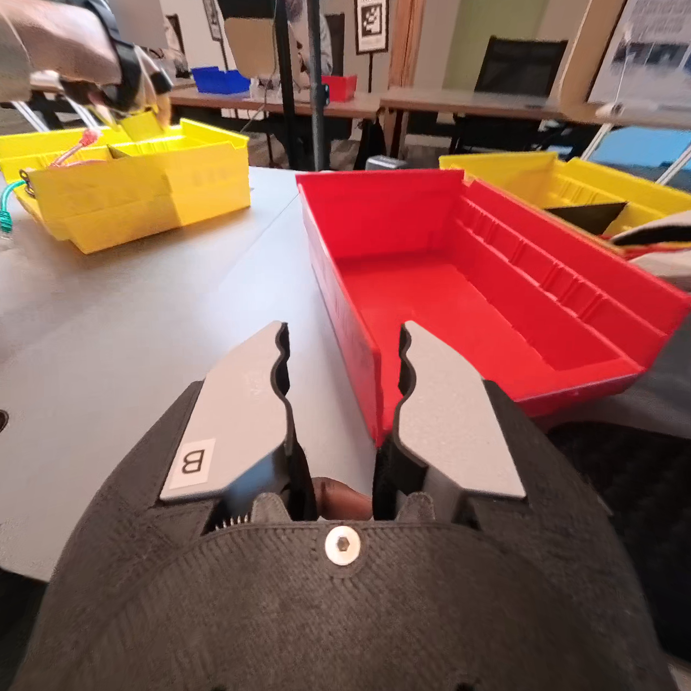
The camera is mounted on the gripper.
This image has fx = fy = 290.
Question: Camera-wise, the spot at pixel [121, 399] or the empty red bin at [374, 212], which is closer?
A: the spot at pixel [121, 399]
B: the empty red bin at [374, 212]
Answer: A: the spot at pixel [121, 399]

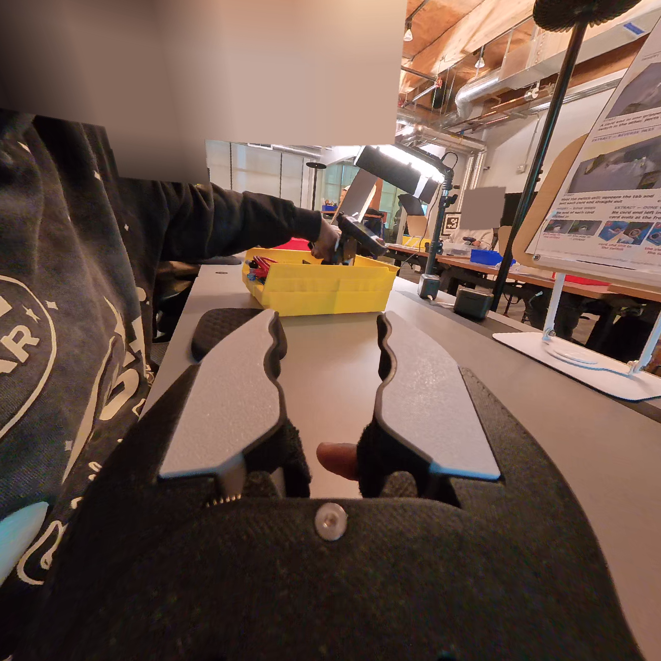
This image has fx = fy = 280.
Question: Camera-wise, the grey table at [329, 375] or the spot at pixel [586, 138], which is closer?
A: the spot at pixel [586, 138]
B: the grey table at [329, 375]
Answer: B: the grey table at [329, 375]

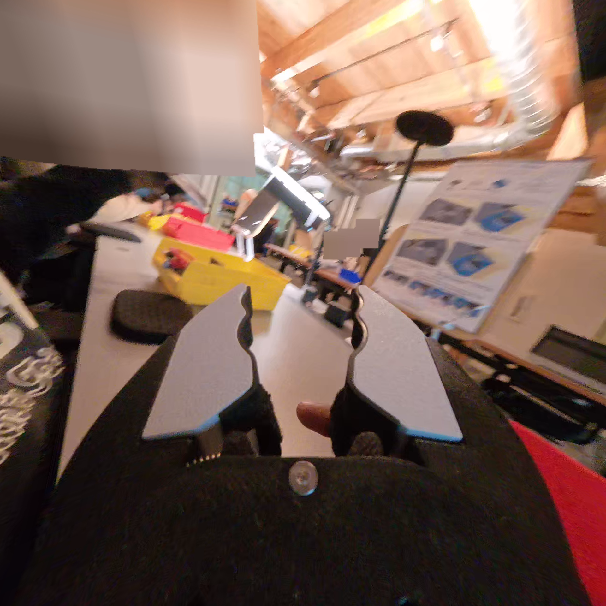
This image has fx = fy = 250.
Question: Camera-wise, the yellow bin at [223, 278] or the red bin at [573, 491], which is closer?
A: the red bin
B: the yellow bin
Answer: A: the red bin

